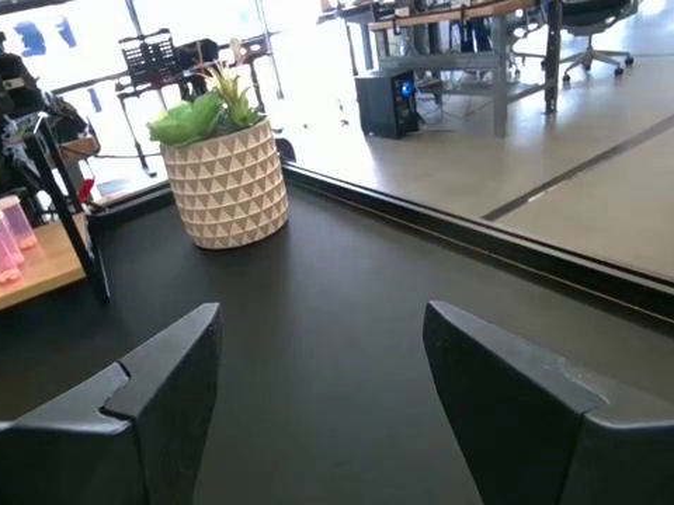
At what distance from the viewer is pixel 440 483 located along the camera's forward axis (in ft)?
0.768

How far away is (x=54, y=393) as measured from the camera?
33.9cm

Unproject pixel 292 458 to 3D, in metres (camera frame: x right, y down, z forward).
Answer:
(-0.026, 0.117, 0.258)

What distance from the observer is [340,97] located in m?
4.274

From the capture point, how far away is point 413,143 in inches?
128.74

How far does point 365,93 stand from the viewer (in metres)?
3.388

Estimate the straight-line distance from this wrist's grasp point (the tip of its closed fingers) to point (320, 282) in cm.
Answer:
31.4

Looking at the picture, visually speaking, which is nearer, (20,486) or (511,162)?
(20,486)

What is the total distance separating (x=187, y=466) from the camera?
0.258ft

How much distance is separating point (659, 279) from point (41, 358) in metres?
0.487

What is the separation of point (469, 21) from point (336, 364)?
2987 mm

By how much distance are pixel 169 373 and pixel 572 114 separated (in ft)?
11.821

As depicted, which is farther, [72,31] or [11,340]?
[72,31]

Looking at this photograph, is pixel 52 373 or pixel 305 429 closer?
pixel 305 429

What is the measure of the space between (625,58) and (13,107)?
4.363m

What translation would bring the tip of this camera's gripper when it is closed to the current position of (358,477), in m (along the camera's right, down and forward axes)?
(0.012, 0.101, 0.133)

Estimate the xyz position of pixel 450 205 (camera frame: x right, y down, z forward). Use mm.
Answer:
(553, -234, 2330)

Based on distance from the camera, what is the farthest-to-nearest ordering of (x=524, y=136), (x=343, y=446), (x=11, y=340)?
(x=524, y=136), (x=11, y=340), (x=343, y=446)

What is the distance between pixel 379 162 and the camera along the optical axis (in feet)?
10.125

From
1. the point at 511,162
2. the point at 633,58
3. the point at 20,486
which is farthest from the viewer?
the point at 633,58

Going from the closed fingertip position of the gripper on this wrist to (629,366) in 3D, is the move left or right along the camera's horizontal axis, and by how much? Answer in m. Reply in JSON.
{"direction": "right", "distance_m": 0.171}

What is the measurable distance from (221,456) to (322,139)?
3.697 meters

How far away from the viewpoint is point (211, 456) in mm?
267

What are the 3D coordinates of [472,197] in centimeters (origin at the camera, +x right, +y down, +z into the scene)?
(66.9, -27.8, 235.7)

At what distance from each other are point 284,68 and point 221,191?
13.855ft

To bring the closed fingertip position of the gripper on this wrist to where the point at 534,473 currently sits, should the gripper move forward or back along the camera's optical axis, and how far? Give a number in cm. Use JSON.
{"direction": "back", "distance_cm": 3.8}

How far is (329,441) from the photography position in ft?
0.873
